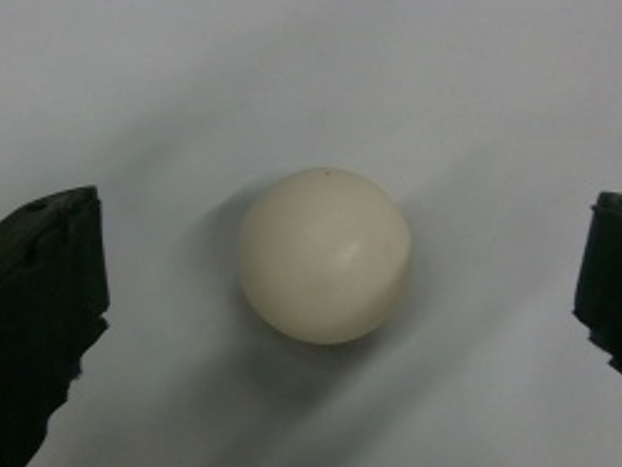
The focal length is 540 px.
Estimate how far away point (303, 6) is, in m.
0.171
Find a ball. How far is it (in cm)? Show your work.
Pixel: (323, 248)
Edges: (325, 168), (325, 343)
Size in the image = 343 - 168 = 175 px
Physical size ≈ 3.8 cm
Depth = focal length · physical size / size in the image = 540 · 3.8 / 175 = 11.7 cm
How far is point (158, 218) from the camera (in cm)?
14.7
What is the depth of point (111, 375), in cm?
13.3
